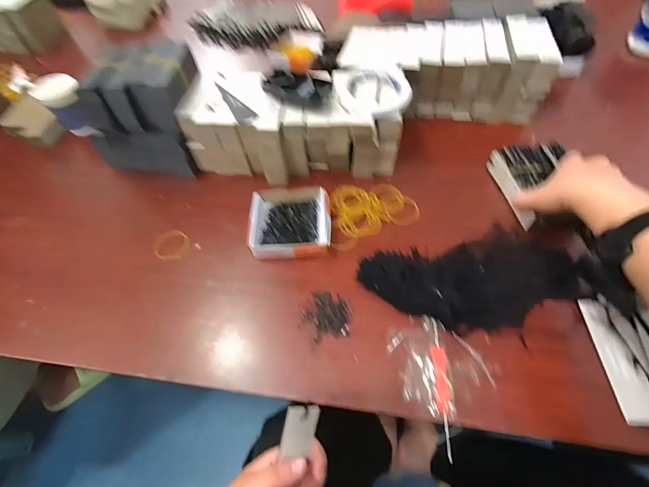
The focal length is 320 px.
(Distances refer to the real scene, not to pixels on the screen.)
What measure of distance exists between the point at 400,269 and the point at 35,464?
1.349 m

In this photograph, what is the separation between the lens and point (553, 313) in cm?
39.0

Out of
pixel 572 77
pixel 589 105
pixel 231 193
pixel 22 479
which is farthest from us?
pixel 22 479

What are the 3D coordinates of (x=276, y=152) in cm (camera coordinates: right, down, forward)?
(-7.2, -13.7, 48.8)

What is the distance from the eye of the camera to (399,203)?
50.2cm

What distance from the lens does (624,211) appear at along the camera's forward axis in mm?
299

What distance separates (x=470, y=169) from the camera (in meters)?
0.539

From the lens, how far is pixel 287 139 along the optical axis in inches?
19.34

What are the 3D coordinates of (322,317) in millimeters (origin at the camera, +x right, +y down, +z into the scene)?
(-2, 94, 409)

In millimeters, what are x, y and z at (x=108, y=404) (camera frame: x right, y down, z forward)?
(-677, 505, 1013)

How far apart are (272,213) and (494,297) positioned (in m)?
0.324

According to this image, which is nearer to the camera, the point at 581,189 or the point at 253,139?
the point at 581,189

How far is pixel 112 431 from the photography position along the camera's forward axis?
1.013 meters

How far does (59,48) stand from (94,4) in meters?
0.160

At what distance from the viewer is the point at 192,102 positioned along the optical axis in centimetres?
50.3

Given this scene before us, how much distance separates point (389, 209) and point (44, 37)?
1.031 m

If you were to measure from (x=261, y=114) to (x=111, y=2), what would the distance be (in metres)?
0.782

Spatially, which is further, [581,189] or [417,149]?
[417,149]

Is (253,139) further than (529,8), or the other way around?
(529,8)

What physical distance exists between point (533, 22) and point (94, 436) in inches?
59.90

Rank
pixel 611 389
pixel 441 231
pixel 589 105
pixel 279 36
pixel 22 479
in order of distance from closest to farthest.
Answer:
pixel 611 389 < pixel 441 231 < pixel 589 105 < pixel 279 36 < pixel 22 479

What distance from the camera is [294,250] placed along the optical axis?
1.503ft

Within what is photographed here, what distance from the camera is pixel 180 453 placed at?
1.033 metres
